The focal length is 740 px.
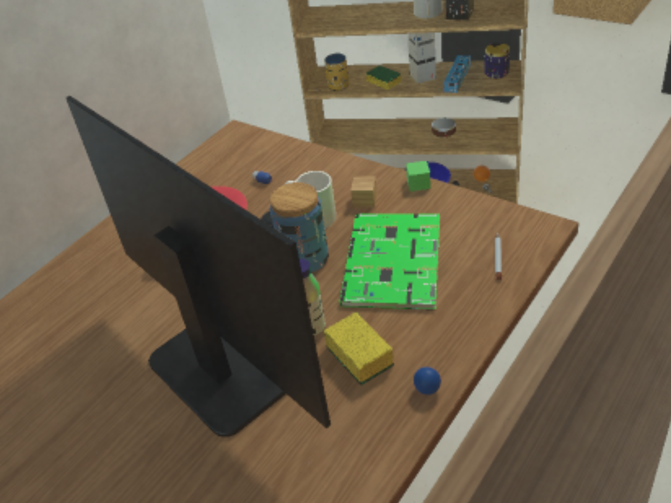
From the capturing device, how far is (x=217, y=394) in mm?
1109

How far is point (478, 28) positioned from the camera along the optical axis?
226.6cm

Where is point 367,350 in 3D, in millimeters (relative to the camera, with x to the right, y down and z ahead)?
(45, 145, 1105)

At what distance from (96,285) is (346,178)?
1.727ft

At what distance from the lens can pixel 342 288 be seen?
124.1 centimetres

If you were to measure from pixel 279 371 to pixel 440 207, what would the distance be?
55.2 cm

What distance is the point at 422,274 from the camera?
124.7cm

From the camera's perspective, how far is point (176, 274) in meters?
0.988

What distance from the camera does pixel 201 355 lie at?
43.84 inches

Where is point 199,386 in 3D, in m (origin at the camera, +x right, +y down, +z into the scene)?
(-0.206, 0.204, 1.124)

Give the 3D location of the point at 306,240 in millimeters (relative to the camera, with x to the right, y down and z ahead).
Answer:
(-48, -19, 1240)

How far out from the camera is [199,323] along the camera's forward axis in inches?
40.59

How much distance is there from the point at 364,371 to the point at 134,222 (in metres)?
0.408

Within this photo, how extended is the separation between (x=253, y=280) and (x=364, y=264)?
0.438m

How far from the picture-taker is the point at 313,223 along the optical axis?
1.228m

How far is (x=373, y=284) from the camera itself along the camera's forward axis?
124.2 cm
